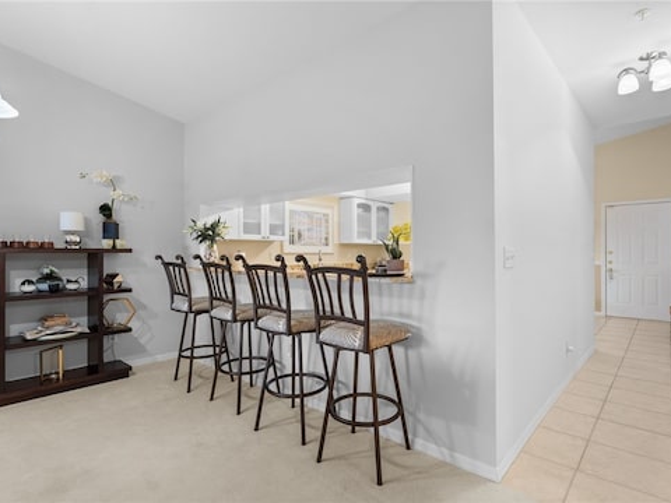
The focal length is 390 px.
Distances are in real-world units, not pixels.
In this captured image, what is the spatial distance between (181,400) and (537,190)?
3.22m

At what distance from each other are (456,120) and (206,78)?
2.48 m

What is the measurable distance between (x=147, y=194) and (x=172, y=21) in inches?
78.9

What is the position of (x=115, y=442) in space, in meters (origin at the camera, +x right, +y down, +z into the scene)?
(-1.41, 1.23, 2.53)

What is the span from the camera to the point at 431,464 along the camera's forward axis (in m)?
2.20

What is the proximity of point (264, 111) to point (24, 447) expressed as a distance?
301 centimetres

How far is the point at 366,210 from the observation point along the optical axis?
6.27 m

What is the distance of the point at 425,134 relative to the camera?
2341 millimetres

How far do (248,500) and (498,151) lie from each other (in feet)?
7.36

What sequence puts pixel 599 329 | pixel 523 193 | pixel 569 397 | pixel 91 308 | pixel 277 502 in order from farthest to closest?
pixel 599 329, pixel 91 308, pixel 569 397, pixel 523 193, pixel 277 502

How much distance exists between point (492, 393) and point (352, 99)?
2.11 metres

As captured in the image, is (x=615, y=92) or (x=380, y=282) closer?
(x=380, y=282)

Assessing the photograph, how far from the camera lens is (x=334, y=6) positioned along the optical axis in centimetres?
251

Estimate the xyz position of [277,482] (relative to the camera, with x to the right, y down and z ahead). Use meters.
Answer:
(-0.30, 1.22, 2.06)

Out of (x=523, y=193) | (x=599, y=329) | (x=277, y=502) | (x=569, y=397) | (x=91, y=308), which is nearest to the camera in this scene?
(x=277, y=502)

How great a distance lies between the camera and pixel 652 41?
2.66 meters

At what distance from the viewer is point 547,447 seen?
2366mm

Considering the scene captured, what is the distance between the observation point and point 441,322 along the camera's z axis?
227 cm

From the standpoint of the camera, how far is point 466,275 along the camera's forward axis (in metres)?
2.16

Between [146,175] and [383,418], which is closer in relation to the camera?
[383,418]

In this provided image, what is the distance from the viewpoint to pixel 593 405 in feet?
9.66

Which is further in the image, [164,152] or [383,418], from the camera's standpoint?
[164,152]

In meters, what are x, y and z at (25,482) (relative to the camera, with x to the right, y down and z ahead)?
(-1.65, 1.24, 2.11)
